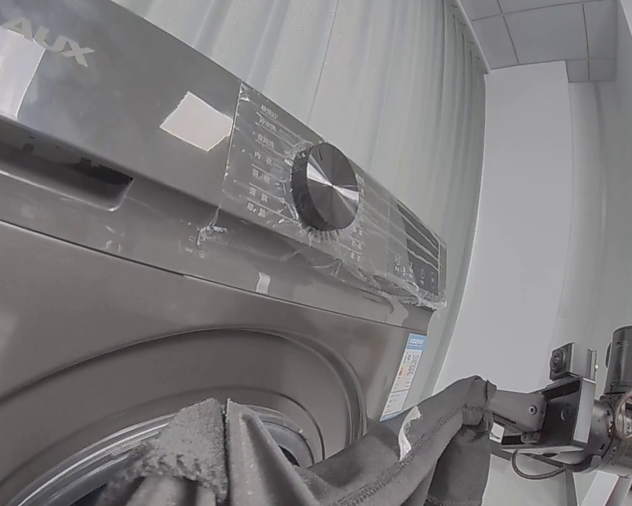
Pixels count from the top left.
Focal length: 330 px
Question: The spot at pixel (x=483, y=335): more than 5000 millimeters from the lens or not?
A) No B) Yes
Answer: A

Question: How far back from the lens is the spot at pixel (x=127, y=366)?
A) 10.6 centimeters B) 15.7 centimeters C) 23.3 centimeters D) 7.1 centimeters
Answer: B

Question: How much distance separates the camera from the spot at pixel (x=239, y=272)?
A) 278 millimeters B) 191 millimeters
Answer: B

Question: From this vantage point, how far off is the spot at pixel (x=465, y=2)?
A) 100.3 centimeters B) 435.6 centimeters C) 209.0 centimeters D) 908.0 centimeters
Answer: C

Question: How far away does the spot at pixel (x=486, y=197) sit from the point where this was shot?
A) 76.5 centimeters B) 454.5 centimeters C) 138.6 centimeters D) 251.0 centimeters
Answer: D

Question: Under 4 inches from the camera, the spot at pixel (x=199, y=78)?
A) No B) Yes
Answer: A

